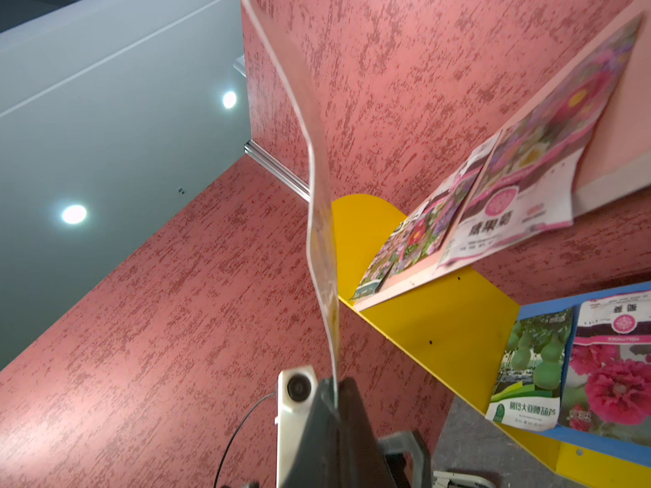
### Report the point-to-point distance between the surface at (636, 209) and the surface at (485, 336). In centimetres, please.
Roughly 29.1 cm.

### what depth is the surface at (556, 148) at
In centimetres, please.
Roughly 15.4 cm.

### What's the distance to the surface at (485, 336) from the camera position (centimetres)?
Roughly 47.4 cm.

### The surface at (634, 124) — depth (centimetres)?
Roughly 11.0 cm.

